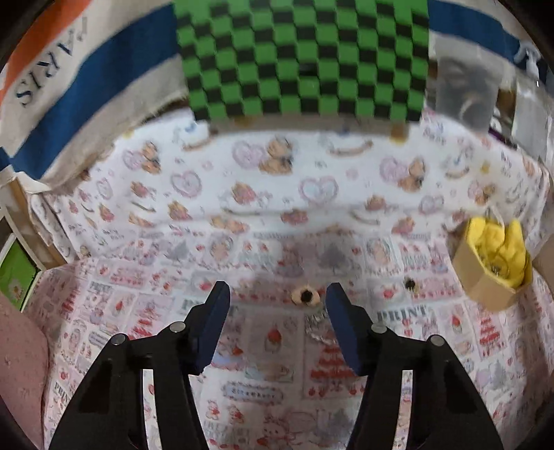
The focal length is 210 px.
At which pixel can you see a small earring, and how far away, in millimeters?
[306,296], 180 millimeters

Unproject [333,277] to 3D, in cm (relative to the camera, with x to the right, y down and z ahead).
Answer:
(5.6, 4.4, 19.7)

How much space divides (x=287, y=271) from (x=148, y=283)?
15.5cm

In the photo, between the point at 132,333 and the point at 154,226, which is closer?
the point at 132,333

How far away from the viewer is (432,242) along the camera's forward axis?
21.2 cm

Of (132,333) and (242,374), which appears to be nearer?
(242,374)

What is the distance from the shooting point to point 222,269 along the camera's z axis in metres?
0.210

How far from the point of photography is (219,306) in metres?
0.099

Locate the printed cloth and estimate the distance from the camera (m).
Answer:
(270,194), 0.203 m

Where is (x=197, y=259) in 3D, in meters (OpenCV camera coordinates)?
(-0.086, 0.031, 0.223)

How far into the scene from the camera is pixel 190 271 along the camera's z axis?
0.211 metres

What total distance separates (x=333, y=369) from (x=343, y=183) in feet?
0.525

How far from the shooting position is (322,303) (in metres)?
0.178

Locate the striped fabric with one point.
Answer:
(69, 87)

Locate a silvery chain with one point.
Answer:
(316, 329)

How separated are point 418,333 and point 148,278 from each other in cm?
28.1

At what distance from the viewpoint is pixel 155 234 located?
0.855 feet

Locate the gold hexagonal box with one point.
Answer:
(484,277)

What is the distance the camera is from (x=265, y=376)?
0.131 m

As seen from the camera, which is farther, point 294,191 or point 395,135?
point 294,191

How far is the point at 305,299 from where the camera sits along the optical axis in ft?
0.587

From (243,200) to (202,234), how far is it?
80 mm
